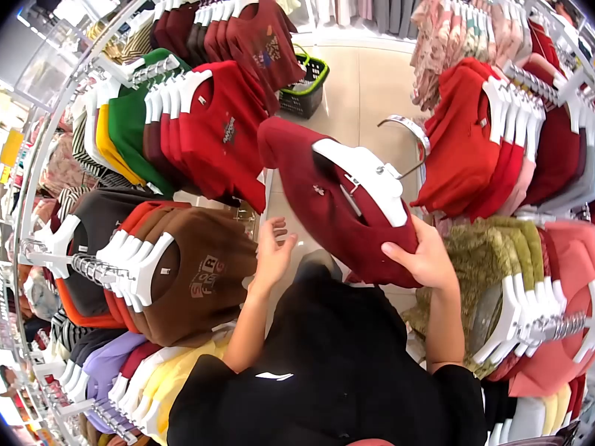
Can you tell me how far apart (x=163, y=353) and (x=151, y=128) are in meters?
0.718

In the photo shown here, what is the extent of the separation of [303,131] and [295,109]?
147.0 cm

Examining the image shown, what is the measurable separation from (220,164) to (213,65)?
1.163ft

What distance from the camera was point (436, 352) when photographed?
338 mm

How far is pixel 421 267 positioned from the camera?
28.7 centimetres

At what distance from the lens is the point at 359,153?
249 millimetres

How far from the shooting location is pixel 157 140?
60.0cm

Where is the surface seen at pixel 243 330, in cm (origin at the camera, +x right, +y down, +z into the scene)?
(-10.2, 20.1, 39.2)

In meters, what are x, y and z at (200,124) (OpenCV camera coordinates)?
(-0.308, -0.311, 0.633)

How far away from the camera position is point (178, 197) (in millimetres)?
1648

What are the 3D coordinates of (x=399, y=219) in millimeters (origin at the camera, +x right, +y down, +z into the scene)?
(135, -5, 285)

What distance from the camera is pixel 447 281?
0.924 ft

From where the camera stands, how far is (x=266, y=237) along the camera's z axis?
1.485ft

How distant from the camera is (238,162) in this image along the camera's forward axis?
88.9cm

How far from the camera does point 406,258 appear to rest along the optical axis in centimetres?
30.0

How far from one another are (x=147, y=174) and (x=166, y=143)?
163 mm
